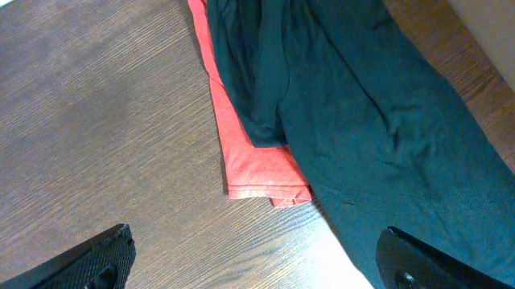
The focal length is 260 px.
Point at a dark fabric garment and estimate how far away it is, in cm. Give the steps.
Pixel: (330, 79)
Opposite edges: (310, 184), (441, 77)
Apparent size = sqrt((441 - 310)^2 + (184 - 77)^2) = 169 px
Physical size: about 19.8 cm
Depth = focal length * physical size / apparent size = 260 * 19.8 / 169 = 30.5 cm
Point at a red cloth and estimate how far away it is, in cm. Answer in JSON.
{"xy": [263, 173], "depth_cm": 29.9}
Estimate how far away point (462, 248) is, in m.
0.296
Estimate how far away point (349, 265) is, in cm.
30.5
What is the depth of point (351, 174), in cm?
29.1
